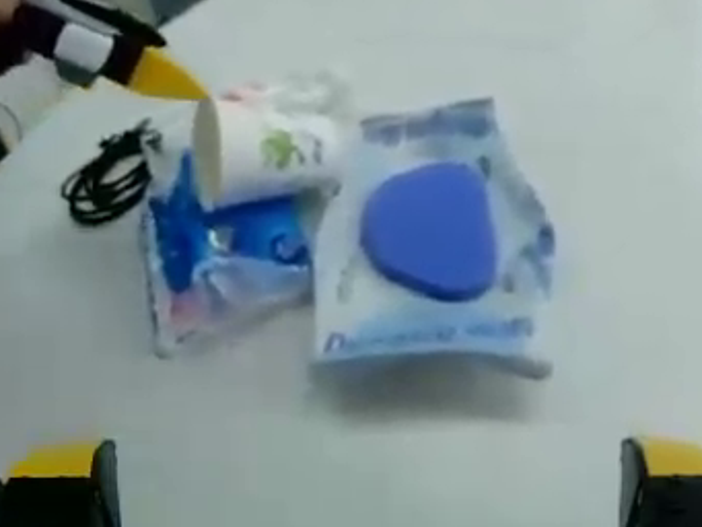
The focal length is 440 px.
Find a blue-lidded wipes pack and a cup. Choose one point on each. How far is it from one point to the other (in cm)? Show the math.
Blue-lidded wipes pack: pixel (377, 313), depth ≈ 20.4 cm
Cup: pixel (258, 151), depth ≈ 23.6 cm
Offset in the image plane ≈ 10.8 cm
Depth offset = 23.6 − 20.4 = 3.2 cm
Total distance = √(offset in the image plane² + depth offset²) = √(10.8² + 3.2²) = 11.3 cm
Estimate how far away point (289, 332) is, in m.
0.227
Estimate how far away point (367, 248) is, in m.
0.237
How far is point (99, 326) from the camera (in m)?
0.248
